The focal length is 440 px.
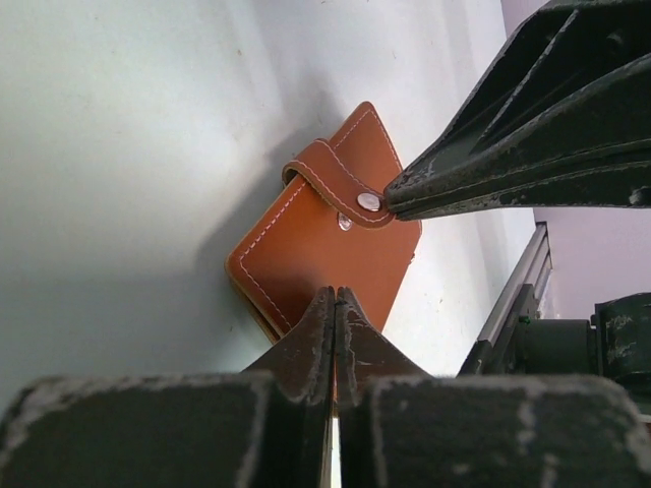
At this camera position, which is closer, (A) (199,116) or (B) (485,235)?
(A) (199,116)

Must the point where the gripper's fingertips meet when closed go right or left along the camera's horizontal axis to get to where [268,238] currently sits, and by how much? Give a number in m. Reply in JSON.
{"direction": "left", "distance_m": 0.021}

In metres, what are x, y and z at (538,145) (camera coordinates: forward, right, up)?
(0.112, 0.056, 0.026)

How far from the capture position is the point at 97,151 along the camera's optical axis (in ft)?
0.35

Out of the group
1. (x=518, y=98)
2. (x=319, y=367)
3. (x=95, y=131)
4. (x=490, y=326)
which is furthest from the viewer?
(x=490, y=326)

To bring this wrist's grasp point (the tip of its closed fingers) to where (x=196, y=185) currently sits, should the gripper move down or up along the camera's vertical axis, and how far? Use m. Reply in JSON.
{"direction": "up", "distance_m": 0.035}

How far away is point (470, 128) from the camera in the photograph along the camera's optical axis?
0.15m

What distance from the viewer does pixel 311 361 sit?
0.278ft

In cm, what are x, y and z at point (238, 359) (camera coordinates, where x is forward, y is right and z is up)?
(13.5, -2.7, -3.6)

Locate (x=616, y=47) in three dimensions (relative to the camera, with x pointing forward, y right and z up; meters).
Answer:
(0.116, 0.080, 0.054)

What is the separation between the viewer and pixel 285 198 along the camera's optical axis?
0.472 feet

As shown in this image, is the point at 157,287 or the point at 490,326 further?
the point at 490,326

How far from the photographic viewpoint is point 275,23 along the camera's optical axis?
0.543 feet

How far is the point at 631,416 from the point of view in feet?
0.10

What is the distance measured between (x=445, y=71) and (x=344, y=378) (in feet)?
1.01

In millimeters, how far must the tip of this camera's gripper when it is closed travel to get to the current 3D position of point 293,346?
57

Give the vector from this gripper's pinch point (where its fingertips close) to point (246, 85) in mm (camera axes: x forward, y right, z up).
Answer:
(0, -30, 72)

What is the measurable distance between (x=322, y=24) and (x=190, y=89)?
91mm

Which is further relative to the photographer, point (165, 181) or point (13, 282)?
point (165, 181)

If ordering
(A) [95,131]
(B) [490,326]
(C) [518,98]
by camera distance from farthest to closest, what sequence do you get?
(B) [490,326], (C) [518,98], (A) [95,131]

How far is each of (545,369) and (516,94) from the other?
32.0cm

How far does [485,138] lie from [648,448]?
11.7 centimetres

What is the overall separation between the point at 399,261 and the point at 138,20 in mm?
139

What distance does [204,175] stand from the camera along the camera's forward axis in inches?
5.17

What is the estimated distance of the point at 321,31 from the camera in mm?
192

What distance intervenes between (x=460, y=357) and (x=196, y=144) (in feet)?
0.79

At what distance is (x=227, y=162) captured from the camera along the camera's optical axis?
0.14m
